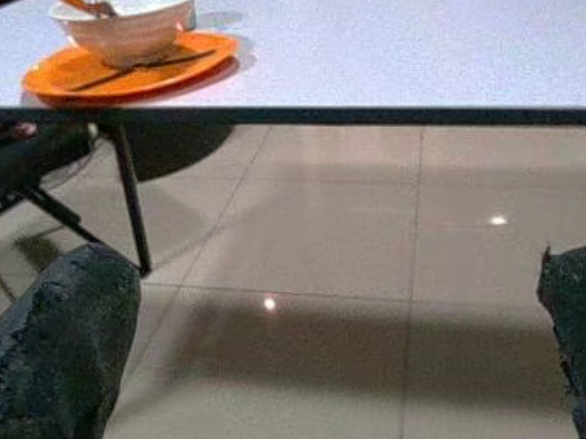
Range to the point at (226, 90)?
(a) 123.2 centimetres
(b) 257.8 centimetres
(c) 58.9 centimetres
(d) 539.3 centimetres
(c) 58.9 centimetres
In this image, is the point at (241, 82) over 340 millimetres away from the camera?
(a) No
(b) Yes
(b) Yes
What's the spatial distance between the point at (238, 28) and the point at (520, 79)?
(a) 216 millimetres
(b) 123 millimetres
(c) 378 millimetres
(c) 378 millimetres
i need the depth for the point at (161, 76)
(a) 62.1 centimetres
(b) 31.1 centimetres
(a) 62.1 centimetres
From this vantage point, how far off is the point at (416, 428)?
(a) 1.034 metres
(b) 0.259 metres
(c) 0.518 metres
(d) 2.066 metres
(a) 1.034 metres
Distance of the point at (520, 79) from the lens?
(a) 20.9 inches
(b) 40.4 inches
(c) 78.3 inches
(a) 20.9 inches
